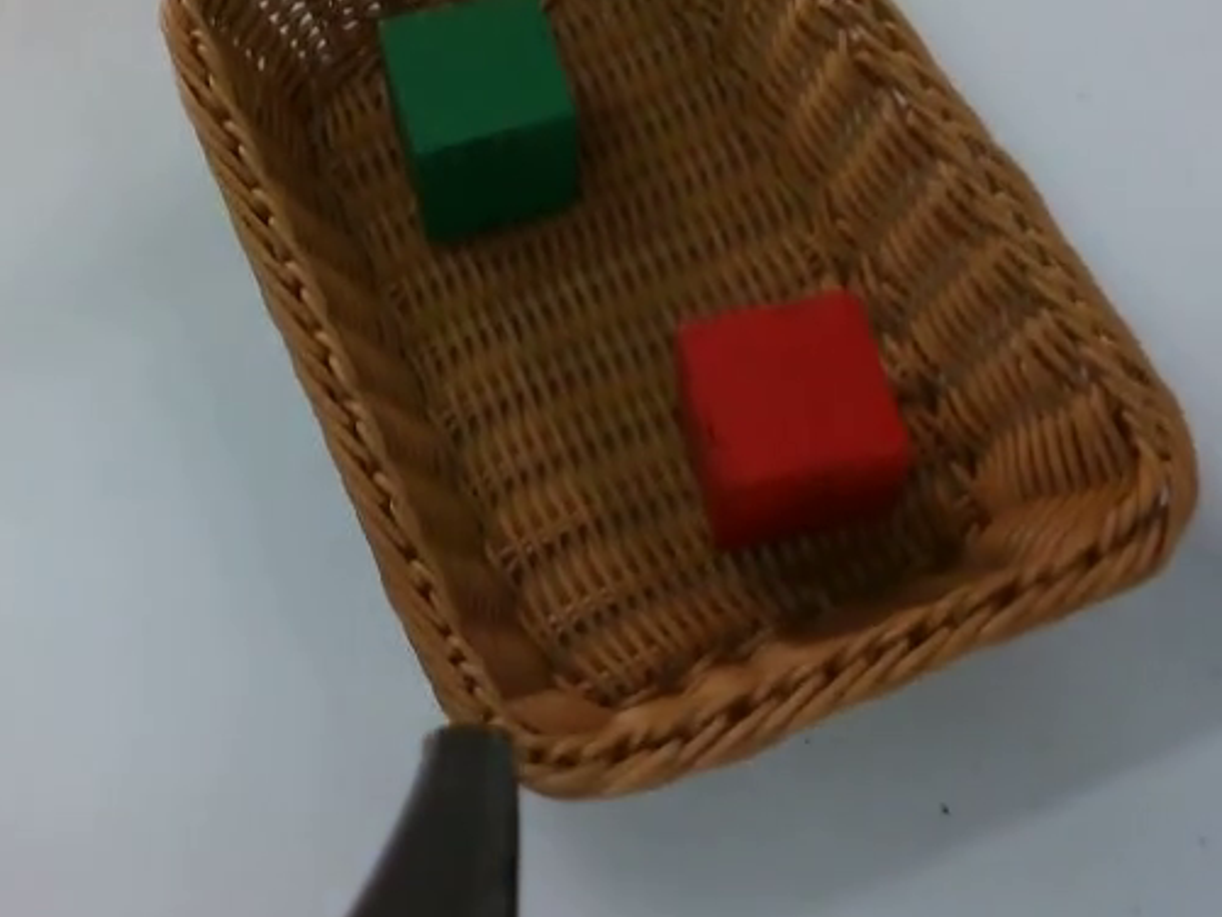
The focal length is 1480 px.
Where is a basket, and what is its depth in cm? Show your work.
Position in the image: (301, 262)
Endpoints: (316, 411), (979, 120)
Size in pixels = √((979 - 316)² + (411 - 120)²) = 724 px
Real size ≈ 19.5 cm
Depth = focal length · real size / size in pixels = 1480 · 19.5 / 724 = 39.9 cm
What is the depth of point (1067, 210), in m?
0.463
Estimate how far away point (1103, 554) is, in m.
0.353
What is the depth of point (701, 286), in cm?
45.4
